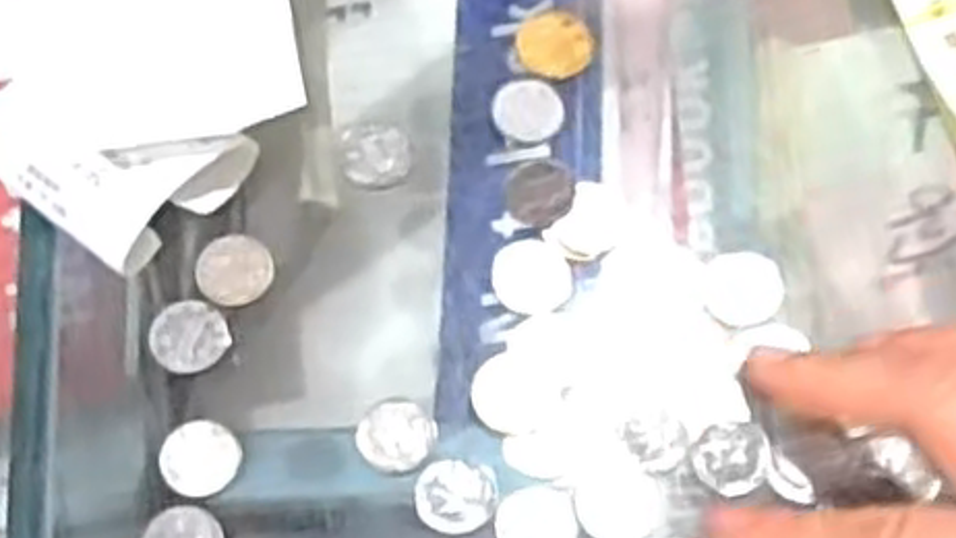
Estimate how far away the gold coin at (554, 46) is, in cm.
35.3
